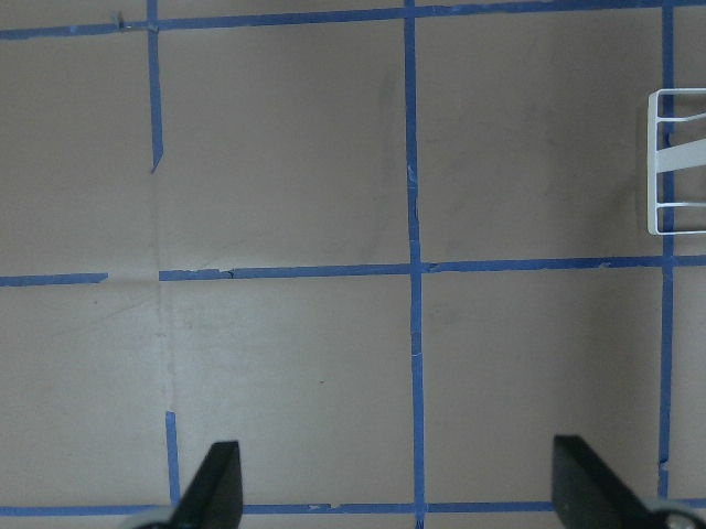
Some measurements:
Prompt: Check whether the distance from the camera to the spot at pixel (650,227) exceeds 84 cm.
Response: No

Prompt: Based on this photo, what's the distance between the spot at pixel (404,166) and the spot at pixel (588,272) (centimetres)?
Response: 20.3 cm

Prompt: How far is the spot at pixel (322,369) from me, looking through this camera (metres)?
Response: 0.505 m

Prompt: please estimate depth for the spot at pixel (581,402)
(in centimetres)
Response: 49.8 cm

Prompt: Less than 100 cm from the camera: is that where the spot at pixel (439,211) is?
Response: Yes

